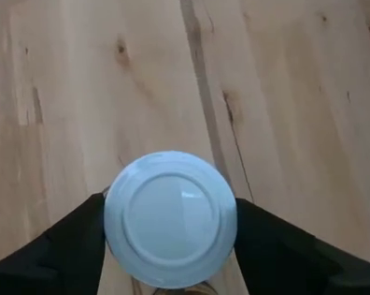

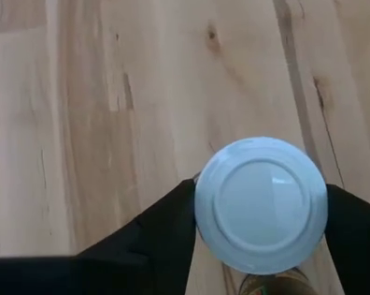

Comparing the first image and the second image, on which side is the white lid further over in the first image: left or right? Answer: left
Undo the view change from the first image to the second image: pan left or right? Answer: right
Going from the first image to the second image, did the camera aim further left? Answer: yes
